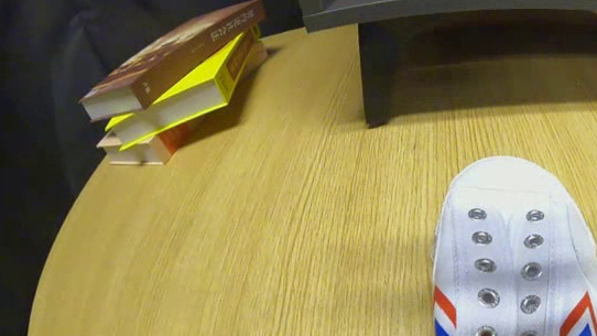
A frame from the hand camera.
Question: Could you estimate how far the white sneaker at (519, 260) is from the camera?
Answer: 4.9 in.

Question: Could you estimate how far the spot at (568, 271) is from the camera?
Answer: 4.3 in.

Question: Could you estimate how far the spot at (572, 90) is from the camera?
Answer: 10.1 in.

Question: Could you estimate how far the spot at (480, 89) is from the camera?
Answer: 11.9 in.

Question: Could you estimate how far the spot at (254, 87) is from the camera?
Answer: 18.8 in.

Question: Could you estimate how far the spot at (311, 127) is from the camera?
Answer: 13.8 in.

